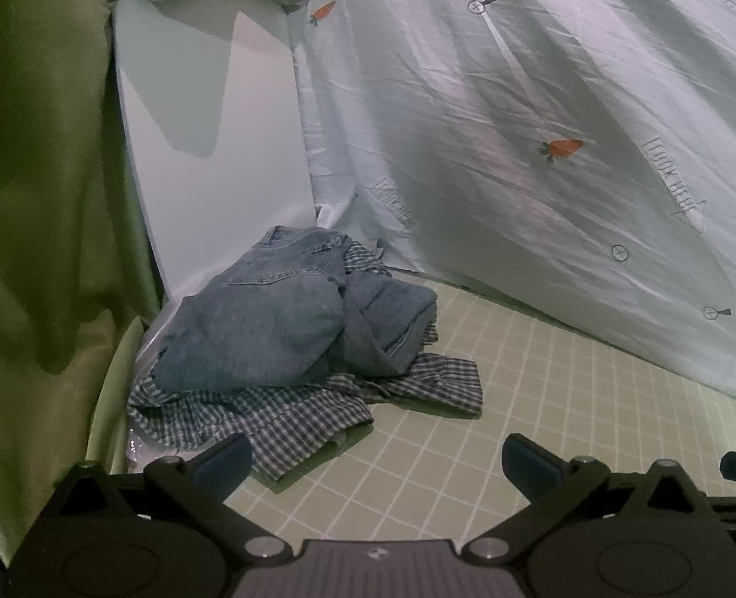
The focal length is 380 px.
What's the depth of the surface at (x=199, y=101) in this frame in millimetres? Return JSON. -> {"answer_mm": 502}
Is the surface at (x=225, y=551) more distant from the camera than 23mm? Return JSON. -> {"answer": true}
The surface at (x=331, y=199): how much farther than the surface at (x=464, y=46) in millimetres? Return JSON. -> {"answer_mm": 284}
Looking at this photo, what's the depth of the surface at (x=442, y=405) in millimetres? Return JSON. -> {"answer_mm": 423}
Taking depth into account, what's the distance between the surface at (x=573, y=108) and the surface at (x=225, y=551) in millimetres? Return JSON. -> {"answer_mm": 593}
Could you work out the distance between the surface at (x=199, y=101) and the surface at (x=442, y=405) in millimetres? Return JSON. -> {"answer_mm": 577}
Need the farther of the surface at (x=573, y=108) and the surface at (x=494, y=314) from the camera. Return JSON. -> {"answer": "surface at (x=494, y=314)"}
